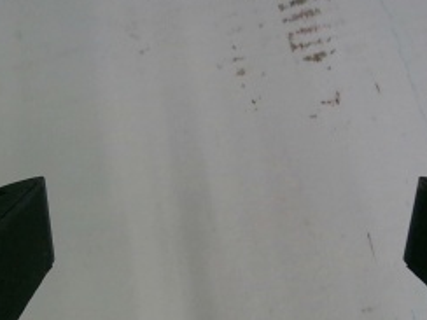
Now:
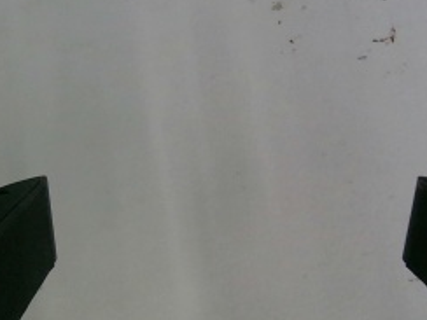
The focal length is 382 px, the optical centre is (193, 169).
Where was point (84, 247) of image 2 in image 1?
[66, 288]
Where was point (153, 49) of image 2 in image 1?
[133, 107]
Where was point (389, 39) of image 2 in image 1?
[334, 101]
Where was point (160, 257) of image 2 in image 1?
[138, 296]
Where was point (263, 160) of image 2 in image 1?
[231, 204]
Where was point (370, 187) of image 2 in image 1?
[324, 228]
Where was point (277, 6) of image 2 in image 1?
[241, 72]
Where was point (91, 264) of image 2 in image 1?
[73, 304]
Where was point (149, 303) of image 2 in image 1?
out of view
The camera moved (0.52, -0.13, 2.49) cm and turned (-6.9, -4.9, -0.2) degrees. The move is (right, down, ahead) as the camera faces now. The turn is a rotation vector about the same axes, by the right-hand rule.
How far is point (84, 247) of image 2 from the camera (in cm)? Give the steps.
In image 1: (66, 288)
Lens distortion: small
Corrected for the turn = (66, 288) rotated by (6.9, 4.9, 0.2) degrees = (104, 237)
Disparity in x = 104 - 84 = 20 px
Pixels from centre = 104 - 193 = -89 px
Depth = (focal length × move right - pixels from centre × move ahead) / disparity = (382 × 0.52 - (-89) × 2.49) / 20 = (198.64 - (-221.61)) / 20 = 420.25 / 20 = 21.0 cm
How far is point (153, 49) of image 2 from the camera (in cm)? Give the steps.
In image 1: (133, 107)
Lens distortion: small
Corrected for the turn = (133, 107) rotated by (6.9, 4.9, 0.2) degrees = (165, 59)
Disparity in x = 165 - 153 = 12 px
Pixels from centre = 165 - 193 = -28 px
Depth = (focal length × move right - pixels from centre × move ahead) / disparity = (382 × 0.52 - (-28) × 2.49) / 12 = (198.64 - (-69.72)) / 12 = 268.36 / 12 = 22.4 cm
